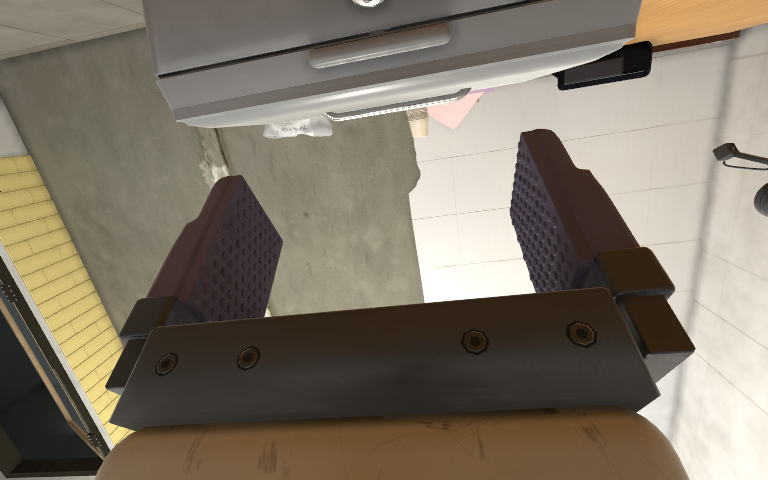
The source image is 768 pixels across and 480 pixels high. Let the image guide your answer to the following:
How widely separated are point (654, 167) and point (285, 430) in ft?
5.882

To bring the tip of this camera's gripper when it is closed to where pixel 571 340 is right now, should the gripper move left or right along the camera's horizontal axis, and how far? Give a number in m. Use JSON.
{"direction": "right", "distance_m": 0.032}

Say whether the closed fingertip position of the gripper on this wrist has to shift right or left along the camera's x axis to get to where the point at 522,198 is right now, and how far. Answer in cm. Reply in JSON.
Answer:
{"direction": "right", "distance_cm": 4.7}

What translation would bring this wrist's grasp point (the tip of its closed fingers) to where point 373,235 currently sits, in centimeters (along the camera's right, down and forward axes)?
(-4.9, -0.4, 150.4)

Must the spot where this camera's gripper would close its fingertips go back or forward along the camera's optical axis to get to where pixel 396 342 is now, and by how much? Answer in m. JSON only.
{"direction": "back", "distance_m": 0.066}

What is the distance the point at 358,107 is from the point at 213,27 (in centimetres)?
11.3

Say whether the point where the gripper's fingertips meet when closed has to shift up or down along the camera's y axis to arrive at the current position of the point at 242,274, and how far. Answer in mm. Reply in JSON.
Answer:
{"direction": "down", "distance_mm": 29}

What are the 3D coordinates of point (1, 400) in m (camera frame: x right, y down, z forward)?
(-3.951, 1.658, 3.564)

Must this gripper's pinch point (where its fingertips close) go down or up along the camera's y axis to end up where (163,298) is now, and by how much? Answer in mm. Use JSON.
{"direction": "down", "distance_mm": 32}

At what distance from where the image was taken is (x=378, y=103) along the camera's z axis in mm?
256

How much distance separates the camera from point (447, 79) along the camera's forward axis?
179 mm

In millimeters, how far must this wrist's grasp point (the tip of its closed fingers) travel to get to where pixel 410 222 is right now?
1472

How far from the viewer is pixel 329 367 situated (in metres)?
0.063

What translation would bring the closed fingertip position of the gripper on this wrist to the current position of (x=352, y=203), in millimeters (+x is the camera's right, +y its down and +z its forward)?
(-145, -151, 1459)

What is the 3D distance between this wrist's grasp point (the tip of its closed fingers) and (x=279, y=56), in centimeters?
10.4

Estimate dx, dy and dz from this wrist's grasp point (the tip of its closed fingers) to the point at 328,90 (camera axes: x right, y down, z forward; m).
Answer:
(-0.029, -0.061, 0.051)

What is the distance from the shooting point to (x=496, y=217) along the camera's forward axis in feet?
5.063

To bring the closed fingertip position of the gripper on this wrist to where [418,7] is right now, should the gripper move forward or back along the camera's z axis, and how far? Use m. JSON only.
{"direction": "forward", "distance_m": 0.034}

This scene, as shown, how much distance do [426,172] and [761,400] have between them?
5.074 feet

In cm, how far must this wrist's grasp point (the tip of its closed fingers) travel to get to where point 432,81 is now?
8.6
